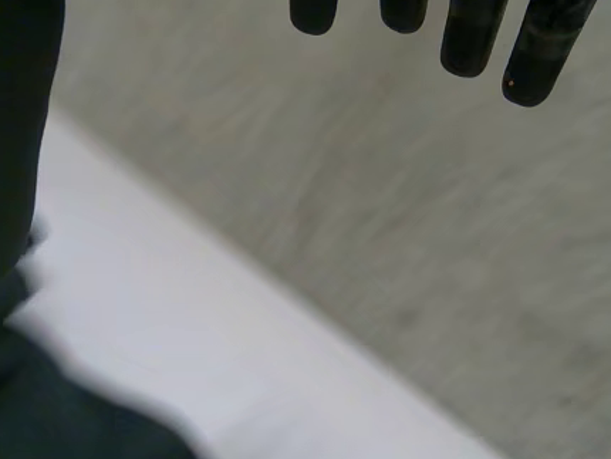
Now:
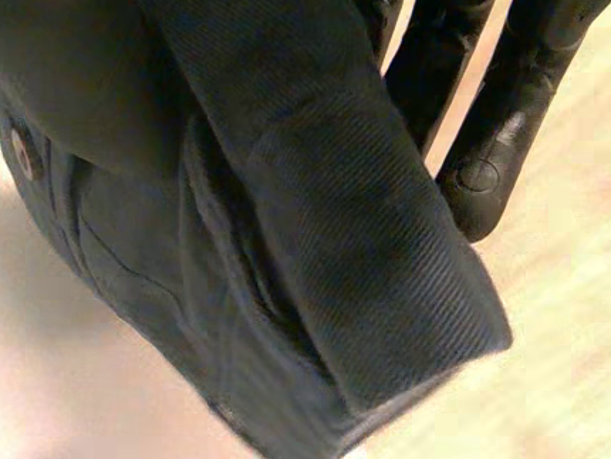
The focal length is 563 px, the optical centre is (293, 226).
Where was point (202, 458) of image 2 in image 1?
[265, 398]
